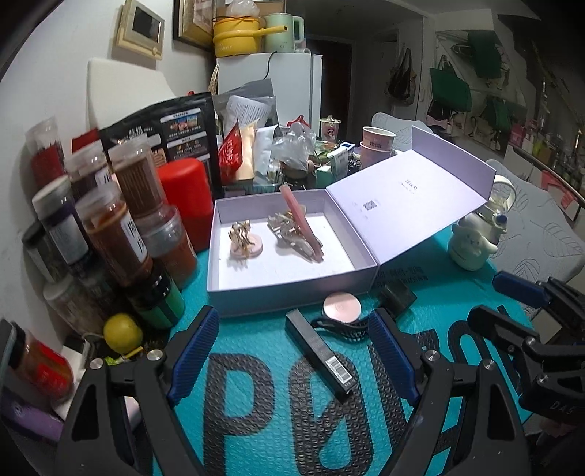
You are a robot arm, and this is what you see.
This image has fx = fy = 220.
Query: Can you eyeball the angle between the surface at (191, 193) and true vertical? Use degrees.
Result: 4
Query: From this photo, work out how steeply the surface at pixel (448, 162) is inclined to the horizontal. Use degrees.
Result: 80
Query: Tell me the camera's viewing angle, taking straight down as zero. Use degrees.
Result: 52
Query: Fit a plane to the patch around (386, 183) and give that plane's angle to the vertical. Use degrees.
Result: 65
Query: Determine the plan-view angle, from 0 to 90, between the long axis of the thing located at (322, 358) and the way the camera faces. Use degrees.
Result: 34
